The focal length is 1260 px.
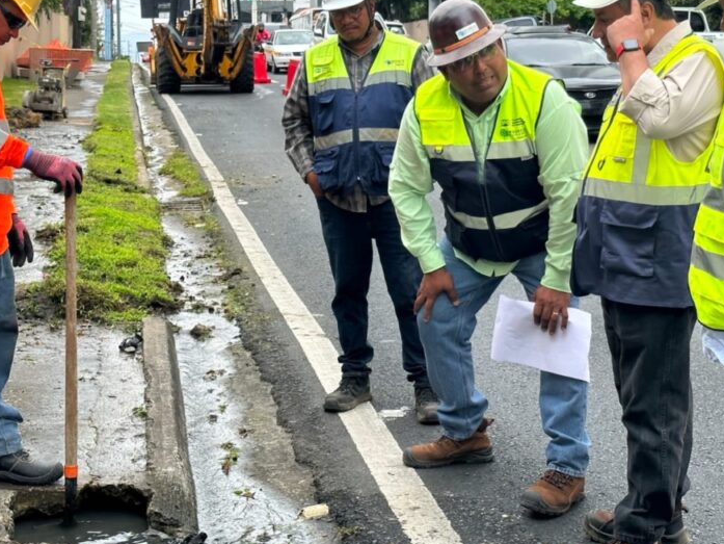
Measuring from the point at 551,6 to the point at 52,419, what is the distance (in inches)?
1302

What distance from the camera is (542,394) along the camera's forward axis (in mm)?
4828

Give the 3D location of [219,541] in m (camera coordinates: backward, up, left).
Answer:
(-4.67, -0.99, 0.52)

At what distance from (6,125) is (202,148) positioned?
12.1 m

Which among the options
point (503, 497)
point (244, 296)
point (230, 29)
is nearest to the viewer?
point (503, 497)

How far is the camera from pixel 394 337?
24.4 feet

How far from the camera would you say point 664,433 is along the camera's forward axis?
158 inches

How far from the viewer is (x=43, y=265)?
881 centimetres

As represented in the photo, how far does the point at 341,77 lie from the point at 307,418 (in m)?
1.61

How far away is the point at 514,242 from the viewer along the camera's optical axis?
484 centimetres

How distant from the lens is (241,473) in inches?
211

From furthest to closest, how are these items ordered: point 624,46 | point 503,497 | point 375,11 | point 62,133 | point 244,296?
point 62,133
point 244,296
point 375,11
point 503,497
point 624,46

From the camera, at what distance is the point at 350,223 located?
6.07 m

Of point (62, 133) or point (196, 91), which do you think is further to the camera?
point (196, 91)

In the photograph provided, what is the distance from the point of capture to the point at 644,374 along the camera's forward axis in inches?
157

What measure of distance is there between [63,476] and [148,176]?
944 centimetres

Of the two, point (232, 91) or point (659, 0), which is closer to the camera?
point (659, 0)

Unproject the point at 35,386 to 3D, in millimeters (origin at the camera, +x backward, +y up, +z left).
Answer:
(-6109, -549, 1569)

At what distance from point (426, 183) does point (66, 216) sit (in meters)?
1.41

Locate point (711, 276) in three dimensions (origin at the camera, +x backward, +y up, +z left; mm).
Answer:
(-3052, -10, -849)

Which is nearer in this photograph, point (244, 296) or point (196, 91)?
point (244, 296)

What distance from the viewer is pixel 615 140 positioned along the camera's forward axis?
3885mm

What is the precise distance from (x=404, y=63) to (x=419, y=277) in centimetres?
101
